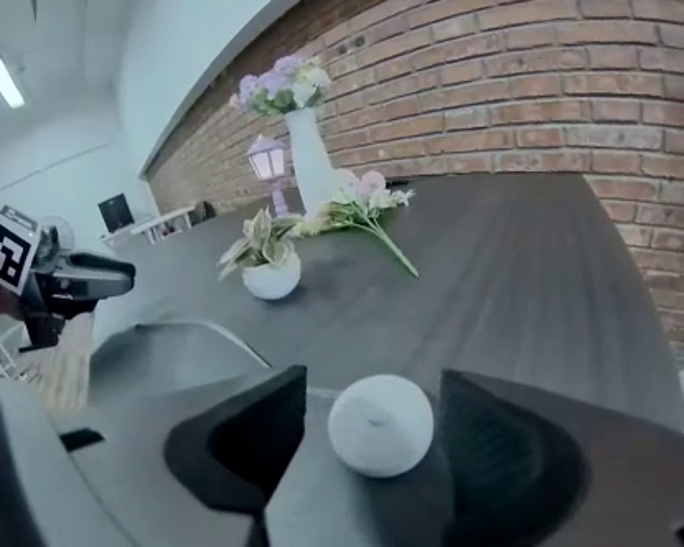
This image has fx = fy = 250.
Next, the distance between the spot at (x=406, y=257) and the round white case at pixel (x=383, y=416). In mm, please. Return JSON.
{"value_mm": 194}
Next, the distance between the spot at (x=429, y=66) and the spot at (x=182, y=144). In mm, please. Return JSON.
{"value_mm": 2058}
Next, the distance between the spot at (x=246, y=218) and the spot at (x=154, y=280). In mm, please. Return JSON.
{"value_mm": 356}
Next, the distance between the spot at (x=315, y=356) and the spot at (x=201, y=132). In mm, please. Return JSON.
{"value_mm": 1832}
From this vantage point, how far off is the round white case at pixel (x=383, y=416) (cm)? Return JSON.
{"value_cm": 10.2}
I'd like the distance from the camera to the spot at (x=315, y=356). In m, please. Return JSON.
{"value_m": 0.178}
